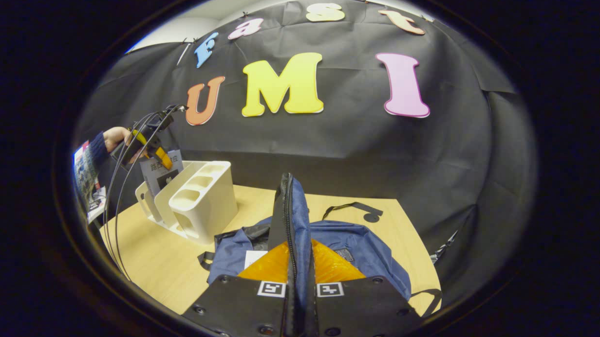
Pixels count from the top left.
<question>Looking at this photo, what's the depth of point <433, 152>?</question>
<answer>about 41.7 cm</answer>
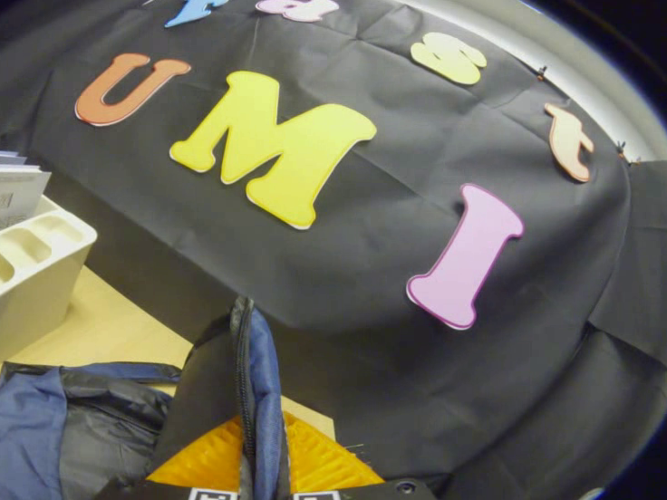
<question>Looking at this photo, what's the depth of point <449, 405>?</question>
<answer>about 52.4 cm</answer>
